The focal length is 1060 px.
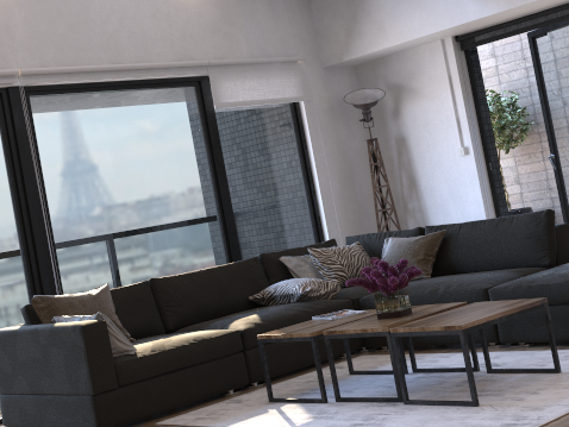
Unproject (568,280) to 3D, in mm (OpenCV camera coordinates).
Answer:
(1474, 345, 5685)

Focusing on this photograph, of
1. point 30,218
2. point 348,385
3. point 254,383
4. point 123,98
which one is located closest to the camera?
point 348,385

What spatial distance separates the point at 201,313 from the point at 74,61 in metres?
1.88

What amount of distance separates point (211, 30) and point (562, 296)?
3.42m

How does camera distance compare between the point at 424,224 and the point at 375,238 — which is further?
the point at 424,224

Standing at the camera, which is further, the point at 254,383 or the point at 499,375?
the point at 254,383

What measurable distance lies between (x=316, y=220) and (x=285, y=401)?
3.16m

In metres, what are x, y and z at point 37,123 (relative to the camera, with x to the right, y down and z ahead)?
(-1.60, -0.59, 6.74)

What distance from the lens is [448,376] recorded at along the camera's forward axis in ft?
17.7

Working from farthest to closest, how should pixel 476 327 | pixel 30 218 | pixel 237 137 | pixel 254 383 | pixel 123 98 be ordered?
1. pixel 237 137
2. pixel 123 98
3. pixel 30 218
4. pixel 254 383
5. pixel 476 327

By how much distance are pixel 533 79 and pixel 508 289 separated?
19.5ft

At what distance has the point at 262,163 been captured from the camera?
320 inches

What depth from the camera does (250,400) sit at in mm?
5641

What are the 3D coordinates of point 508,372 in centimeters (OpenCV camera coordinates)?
(107, 76, 521)

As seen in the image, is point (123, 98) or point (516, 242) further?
point (123, 98)

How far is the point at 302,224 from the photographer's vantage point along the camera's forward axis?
328 inches

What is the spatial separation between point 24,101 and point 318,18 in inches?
112

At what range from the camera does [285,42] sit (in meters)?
8.34

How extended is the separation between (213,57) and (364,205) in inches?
73.7

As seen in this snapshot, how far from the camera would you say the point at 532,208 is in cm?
1159

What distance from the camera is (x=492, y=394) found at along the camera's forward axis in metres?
4.78

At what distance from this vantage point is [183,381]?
5.68 meters

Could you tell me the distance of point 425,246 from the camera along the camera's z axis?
7011mm
